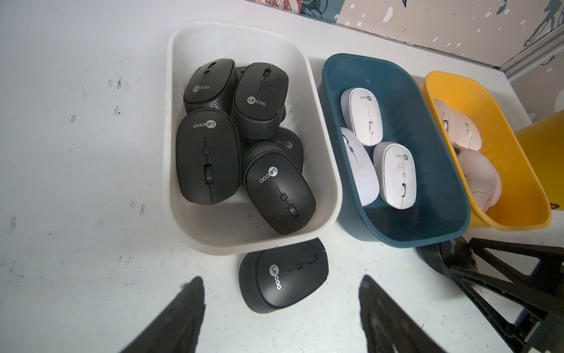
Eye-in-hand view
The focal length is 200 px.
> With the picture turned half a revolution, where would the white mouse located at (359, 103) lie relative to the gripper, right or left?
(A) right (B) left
(B)
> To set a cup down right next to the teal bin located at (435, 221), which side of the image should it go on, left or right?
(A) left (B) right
(B)
